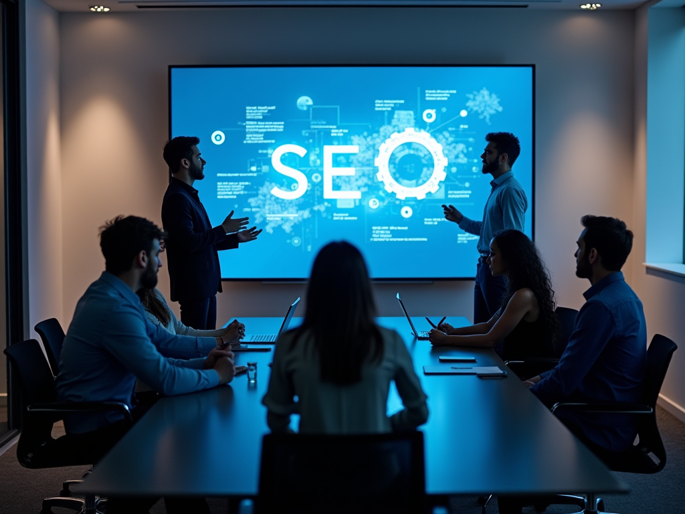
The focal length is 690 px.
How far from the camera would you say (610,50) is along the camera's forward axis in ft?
18.6

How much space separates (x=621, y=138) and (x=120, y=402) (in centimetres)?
466

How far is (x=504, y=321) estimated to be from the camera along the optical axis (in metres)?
3.46

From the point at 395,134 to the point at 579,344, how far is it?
3.20 meters

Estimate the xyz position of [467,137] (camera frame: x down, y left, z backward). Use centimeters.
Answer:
(-97, -102, -562)

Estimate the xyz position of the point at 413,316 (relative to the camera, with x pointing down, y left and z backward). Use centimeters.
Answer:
(49, -59, -576)

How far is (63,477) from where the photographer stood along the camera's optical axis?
390 centimetres

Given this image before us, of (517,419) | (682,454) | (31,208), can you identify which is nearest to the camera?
(517,419)

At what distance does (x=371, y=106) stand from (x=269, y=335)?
8.29 ft

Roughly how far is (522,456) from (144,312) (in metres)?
1.64

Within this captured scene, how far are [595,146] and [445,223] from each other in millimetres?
1408

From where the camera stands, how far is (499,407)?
2.43 m

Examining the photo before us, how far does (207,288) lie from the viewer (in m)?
4.43

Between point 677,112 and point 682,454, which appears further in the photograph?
point 677,112

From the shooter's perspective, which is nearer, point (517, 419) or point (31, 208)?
point (517, 419)

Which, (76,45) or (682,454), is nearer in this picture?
(682,454)

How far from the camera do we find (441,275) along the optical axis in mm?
5707

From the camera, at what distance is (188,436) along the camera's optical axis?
213 cm

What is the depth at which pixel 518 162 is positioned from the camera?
5.63 meters

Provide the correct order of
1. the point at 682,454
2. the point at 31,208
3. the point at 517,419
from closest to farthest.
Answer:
the point at 517,419, the point at 682,454, the point at 31,208

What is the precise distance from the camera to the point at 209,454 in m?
1.98

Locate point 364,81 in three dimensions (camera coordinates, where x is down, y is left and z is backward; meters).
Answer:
(-1.41, -0.18, -5.58)

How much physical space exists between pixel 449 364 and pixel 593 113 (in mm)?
3472
